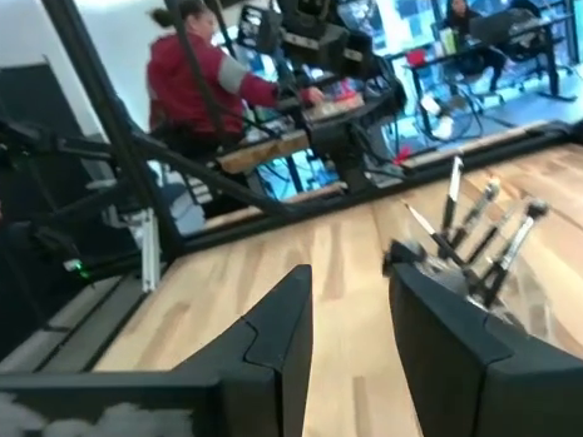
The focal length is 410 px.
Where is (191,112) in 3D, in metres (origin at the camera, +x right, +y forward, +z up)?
(-0.454, 1.891, 0.487)

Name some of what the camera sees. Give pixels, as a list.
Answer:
- person [191,82]

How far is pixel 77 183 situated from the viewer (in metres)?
3.336

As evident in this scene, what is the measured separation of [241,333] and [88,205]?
87.1 cm

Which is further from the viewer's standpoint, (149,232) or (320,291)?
(149,232)

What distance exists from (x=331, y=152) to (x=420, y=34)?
152.93 inches

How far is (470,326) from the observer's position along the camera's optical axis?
0.225 feet

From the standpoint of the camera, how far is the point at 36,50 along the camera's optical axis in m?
3.318

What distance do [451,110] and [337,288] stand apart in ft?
12.315

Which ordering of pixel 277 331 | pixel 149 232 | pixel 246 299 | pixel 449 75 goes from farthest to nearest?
pixel 449 75
pixel 149 232
pixel 246 299
pixel 277 331

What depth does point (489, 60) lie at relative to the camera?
12.610 ft

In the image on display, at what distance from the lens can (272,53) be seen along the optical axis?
1.747ft

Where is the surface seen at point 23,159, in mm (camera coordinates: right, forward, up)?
(-519, 822, 115)

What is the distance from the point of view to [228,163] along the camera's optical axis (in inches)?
69.51

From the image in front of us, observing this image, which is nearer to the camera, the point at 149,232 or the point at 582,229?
the point at 582,229

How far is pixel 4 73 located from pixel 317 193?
3355mm

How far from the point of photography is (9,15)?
3.194 meters

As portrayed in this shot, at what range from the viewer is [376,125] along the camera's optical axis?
731 millimetres
